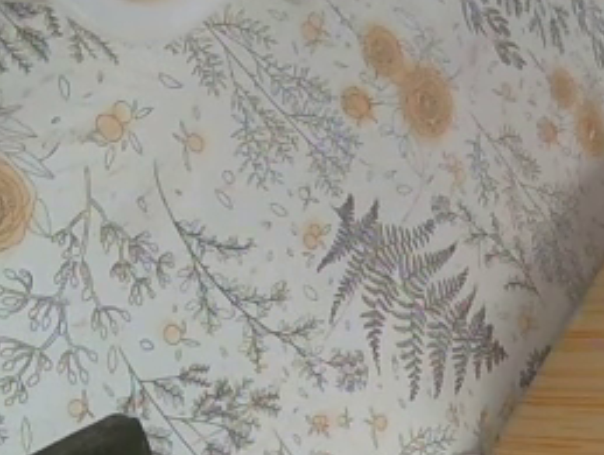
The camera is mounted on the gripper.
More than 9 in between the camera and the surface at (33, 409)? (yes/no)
Yes
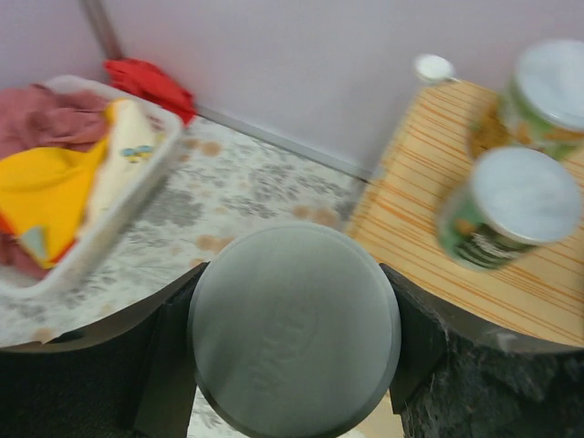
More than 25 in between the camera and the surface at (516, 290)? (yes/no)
No
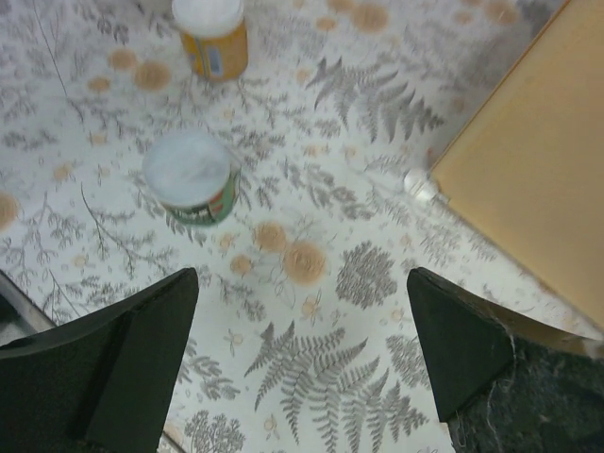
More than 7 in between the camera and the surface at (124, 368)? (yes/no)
No
